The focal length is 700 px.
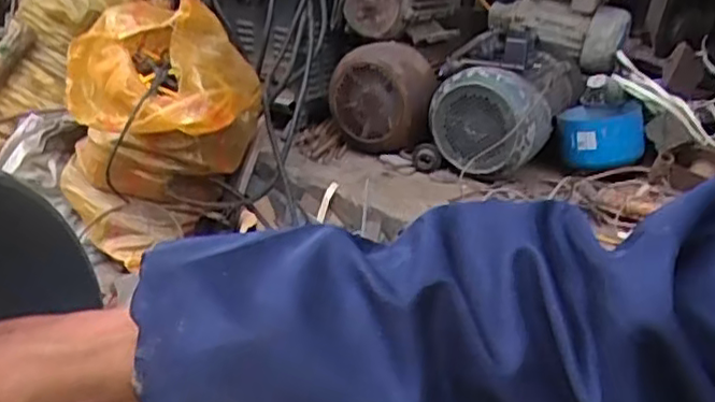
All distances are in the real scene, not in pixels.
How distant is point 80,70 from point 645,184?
3.801 feet

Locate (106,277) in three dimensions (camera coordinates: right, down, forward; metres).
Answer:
(-0.506, 0.156, 1.436)

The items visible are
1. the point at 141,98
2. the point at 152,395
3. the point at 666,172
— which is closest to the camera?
the point at 152,395

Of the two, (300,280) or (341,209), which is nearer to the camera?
(300,280)

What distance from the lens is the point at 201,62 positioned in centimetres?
139.0

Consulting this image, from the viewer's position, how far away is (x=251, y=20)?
206.4 centimetres

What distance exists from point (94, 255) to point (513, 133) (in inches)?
36.66

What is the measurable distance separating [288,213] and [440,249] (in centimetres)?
127.3

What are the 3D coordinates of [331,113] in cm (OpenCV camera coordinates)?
(-6.8, -23.3, 187.5)

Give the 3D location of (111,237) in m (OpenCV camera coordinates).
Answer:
(-0.516, 0.076, 1.488)

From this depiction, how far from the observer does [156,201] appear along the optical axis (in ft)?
4.964

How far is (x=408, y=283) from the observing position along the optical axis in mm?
295

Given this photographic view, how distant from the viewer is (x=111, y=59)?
1351 millimetres

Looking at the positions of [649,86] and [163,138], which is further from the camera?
[649,86]

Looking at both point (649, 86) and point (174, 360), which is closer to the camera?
point (174, 360)

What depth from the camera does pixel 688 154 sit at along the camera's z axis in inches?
59.69

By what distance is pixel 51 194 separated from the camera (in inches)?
61.76

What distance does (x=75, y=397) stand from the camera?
28.2 centimetres

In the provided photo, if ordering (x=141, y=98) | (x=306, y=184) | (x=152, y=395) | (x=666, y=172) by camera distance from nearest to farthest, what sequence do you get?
(x=152, y=395) → (x=141, y=98) → (x=666, y=172) → (x=306, y=184)

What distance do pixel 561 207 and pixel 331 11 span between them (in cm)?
172.1

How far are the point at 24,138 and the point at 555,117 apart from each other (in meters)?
1.201

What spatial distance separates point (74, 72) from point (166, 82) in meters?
0.168

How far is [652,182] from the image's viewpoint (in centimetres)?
149.0
